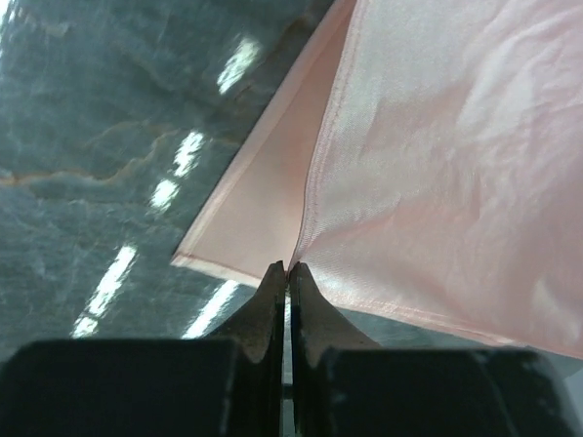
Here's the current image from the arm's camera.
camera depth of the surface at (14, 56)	132 mm
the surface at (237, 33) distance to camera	150 mm
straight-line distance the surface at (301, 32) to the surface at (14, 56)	105 mm
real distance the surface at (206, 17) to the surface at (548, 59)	176 mm
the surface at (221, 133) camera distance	174 mm
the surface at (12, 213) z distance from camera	165 mm
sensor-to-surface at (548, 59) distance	199 mm
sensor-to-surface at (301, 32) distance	158 mm
